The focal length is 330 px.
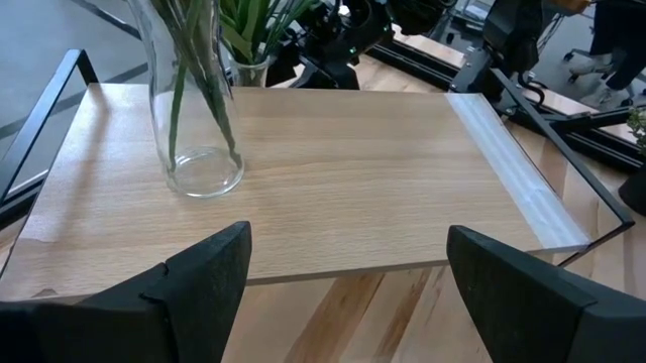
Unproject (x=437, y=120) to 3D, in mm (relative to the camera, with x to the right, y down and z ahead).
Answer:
(116, -66, 336)

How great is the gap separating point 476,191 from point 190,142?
0.763ft

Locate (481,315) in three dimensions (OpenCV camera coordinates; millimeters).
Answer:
(42, 36, 88)

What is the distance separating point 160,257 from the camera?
200 mm

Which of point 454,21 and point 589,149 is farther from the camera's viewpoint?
point 454,21

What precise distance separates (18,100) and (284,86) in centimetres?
180.7

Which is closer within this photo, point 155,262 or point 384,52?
point 155,262

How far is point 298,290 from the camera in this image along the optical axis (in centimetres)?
35.2

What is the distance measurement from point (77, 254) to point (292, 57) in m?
0.354

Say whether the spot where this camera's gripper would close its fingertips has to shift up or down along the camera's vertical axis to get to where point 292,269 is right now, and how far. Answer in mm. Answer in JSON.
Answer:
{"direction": "down", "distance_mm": 36}

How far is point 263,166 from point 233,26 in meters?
0.172

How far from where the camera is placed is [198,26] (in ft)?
0.521

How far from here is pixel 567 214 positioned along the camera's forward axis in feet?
0.917

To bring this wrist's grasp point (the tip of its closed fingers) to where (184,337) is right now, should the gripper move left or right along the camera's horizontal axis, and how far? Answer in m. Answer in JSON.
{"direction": "left", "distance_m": 0.038}

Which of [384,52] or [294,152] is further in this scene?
[384,52]

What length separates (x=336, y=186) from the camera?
260mm

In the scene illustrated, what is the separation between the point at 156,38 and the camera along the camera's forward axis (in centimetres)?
15.8

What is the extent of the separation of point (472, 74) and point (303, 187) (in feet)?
1.620

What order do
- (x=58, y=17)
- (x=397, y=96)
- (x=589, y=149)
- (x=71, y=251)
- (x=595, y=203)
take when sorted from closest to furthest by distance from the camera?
(x=71, y=251)
(x=397, y=96)
(x=595, y=203)
(x=589, y=149)
(x=58, y=17)

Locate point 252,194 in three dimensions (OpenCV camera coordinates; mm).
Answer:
(-53, 7, 241)

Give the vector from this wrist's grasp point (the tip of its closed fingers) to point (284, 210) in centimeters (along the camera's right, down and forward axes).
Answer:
(-4.0, 0.0, 12.7)

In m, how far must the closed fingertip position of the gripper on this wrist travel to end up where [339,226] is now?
0.127

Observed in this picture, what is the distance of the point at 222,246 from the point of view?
84 millimetres

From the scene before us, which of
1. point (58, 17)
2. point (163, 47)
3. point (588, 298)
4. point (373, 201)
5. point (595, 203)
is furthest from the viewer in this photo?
point (58, 17)

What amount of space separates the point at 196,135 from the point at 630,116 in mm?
659

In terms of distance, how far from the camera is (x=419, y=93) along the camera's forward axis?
1.189 feet

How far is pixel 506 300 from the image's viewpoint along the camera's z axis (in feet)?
0.256
